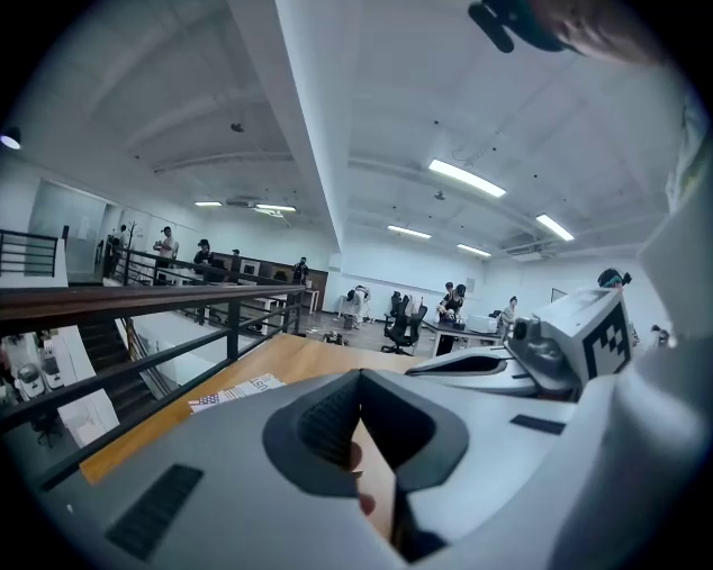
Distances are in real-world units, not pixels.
line length point (361, 159) to point (278, 213)	309 cm
range point (408, 325) to point (403, 237)	379 cm
farthest of point (408, 325) and point (382, 209)	point (382, 209)
lens-to-point (322, 337) distance	319 cm
closest to lens, point (361, 159) or point (403, 237)	point (361, 159)
distance between point (247, 150) and point (382, 209)	366 cm
depth at point (247, 150)	265 cm
measured depth of point (278, 213)	462 cm
